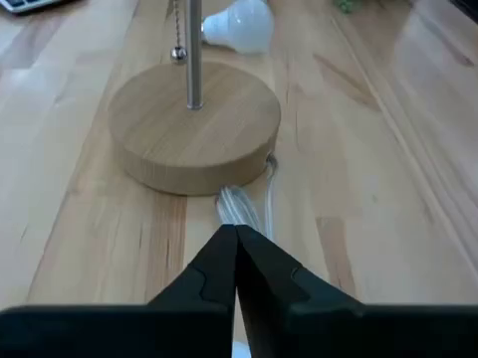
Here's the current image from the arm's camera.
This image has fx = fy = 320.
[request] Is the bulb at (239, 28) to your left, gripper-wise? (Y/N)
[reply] N.
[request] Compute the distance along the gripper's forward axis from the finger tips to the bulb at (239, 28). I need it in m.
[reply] Around 0.301m.
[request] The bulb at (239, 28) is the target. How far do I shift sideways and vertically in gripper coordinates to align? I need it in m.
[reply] Right: 0.026m, then up: 0.094m.
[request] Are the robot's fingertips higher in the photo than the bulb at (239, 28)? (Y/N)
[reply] N.
